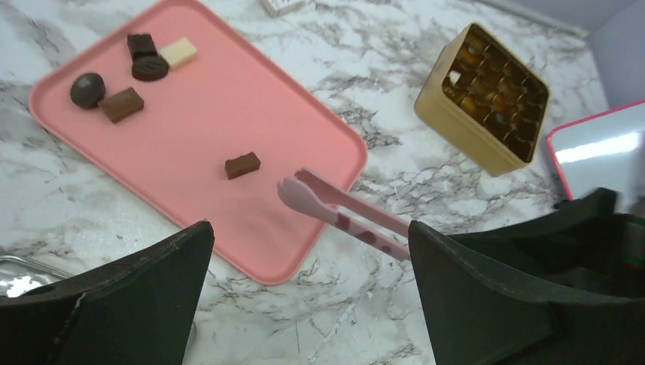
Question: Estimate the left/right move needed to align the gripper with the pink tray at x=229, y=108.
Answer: Left: 102 millimetres

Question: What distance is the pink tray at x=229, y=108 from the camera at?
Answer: 380 millimetres

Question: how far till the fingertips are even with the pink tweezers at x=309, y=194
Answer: 82 millimetres

